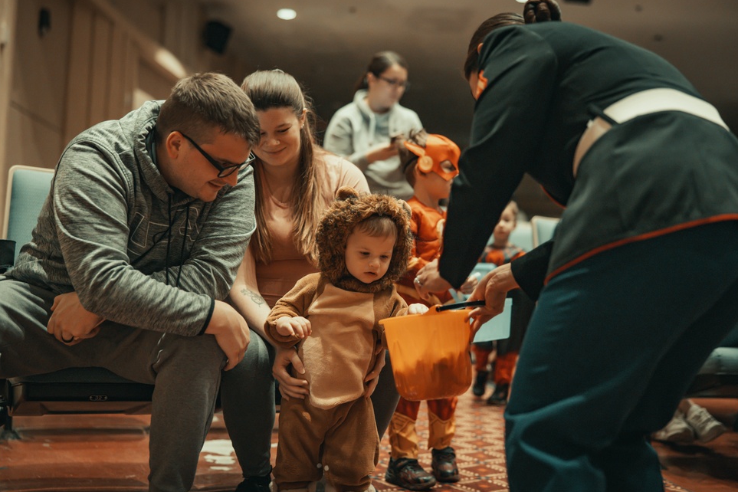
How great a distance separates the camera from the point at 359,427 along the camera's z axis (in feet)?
5.93

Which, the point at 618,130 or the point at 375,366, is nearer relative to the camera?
the point at 618,130

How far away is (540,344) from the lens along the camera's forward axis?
1.19 meters

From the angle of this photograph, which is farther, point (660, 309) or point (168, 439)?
point (168, 439)

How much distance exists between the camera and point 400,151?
109 inches

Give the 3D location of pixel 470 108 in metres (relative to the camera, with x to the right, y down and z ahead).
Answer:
(1.47, -2.00, 10.82)

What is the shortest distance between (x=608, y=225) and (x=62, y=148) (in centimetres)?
507

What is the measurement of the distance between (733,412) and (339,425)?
9.43 ft

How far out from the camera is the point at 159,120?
5.64 feet

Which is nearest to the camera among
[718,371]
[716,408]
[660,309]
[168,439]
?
[660,309]

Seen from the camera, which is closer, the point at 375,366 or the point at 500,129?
the point at 500,129

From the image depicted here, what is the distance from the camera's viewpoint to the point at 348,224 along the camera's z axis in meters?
1.82

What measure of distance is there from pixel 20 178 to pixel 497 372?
2.78 meters

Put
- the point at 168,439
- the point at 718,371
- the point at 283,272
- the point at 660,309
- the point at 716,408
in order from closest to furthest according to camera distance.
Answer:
the point at 660,309, the point at 168,439, the point at 283,272, the point at 718,371, the point at 716,408

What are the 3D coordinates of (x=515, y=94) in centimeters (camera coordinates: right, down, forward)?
(24, -25, 125)

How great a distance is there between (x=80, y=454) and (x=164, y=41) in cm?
497

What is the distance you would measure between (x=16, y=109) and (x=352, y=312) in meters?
3.78

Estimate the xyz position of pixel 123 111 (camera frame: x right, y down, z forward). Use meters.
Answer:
(-1.92, -1.05, 5.82)

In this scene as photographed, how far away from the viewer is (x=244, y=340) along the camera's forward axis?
66.7 inches

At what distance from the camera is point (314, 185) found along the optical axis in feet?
6.98

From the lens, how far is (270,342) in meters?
1.85

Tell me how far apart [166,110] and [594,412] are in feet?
3.69

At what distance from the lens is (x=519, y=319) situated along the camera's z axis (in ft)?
13.3
